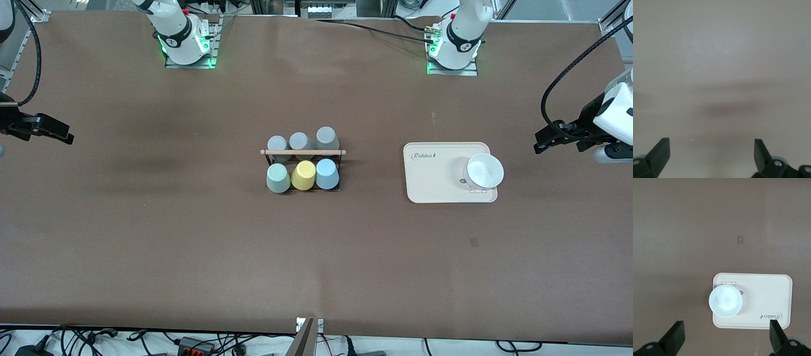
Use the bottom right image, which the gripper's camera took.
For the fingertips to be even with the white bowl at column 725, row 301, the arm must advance 380 mm.
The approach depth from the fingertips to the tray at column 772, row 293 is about 395 mm.
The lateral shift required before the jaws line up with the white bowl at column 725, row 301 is 34 mm to the left.
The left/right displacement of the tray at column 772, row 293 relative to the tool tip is 151 mm to the right.
